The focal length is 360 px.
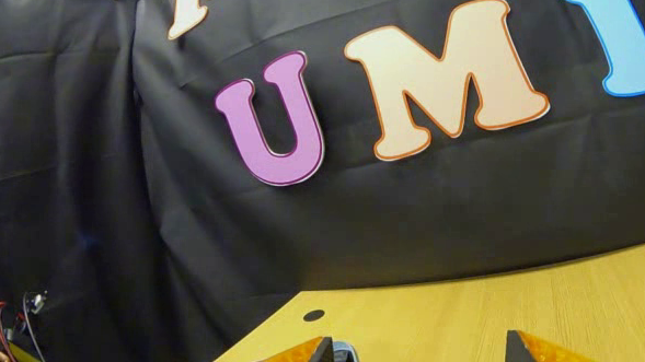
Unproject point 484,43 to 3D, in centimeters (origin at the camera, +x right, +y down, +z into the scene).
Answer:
(29.6, -31.1, 58.8)

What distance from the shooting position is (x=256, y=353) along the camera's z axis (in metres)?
0.647

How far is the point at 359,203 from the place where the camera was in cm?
75.0

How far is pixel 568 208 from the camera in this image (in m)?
0.553

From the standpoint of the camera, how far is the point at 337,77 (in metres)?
0.727

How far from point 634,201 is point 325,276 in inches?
28.82

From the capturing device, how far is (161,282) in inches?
39.29

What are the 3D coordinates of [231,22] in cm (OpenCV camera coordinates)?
(-27.3, -47.5, 85.3)

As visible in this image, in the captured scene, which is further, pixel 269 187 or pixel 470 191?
pixel 269 187

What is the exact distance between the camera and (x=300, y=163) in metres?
0.789

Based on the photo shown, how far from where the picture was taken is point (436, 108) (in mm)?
642

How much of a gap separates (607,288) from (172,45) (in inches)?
51.27

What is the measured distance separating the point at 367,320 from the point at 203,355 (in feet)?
2.278

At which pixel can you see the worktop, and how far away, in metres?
[591, 333], 0.360 metres

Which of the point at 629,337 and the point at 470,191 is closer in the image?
the point at 629,337

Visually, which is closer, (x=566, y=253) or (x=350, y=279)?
(x=566, y=253)

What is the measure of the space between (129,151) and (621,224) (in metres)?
1.328

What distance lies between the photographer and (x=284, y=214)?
0.849m
